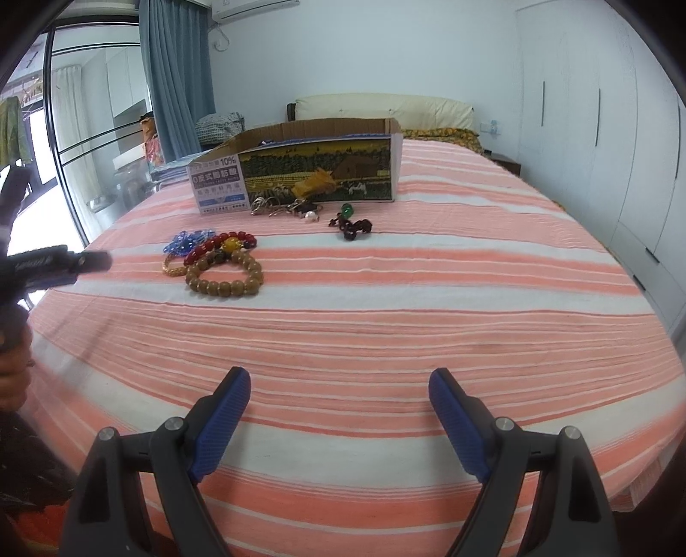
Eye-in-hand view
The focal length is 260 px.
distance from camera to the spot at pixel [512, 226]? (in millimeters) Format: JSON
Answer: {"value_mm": 245}
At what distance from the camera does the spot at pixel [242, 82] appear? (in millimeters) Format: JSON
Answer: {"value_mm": 1779}
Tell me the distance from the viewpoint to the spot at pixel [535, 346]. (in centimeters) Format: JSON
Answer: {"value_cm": 12.9}
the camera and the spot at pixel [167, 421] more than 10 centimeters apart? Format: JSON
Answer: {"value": false}
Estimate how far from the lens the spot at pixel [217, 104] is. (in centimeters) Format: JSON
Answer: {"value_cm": 192.9}
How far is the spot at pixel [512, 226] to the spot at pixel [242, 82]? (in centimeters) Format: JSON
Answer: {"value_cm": 274.4}
